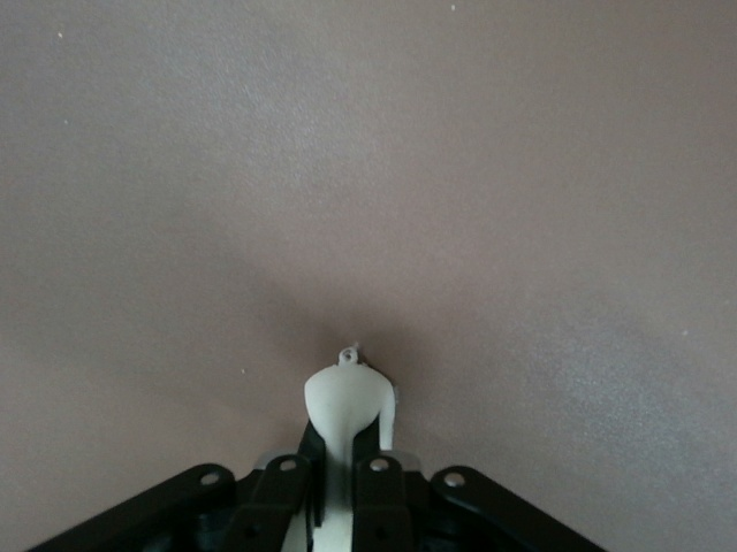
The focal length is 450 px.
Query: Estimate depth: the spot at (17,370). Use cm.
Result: 16.8 cm.
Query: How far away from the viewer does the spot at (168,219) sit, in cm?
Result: 15.9 cm.
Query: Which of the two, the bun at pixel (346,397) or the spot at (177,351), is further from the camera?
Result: The spot at (177,351).
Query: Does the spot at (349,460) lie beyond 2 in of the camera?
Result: Yes.
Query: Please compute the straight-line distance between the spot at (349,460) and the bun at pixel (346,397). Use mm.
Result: 19 mm.
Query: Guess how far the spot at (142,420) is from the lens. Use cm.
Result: 16.7 cm.
